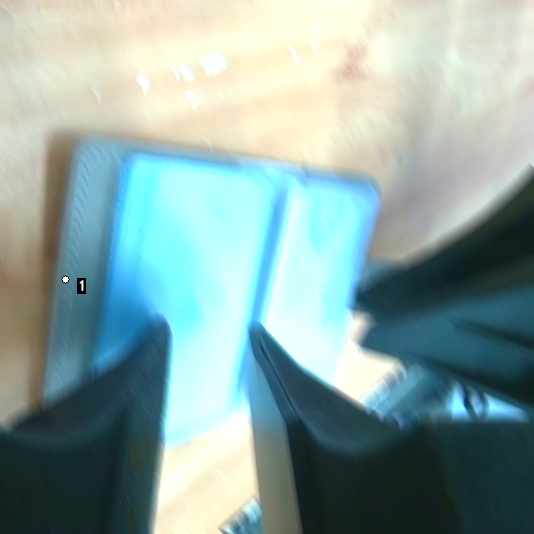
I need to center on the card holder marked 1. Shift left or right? left
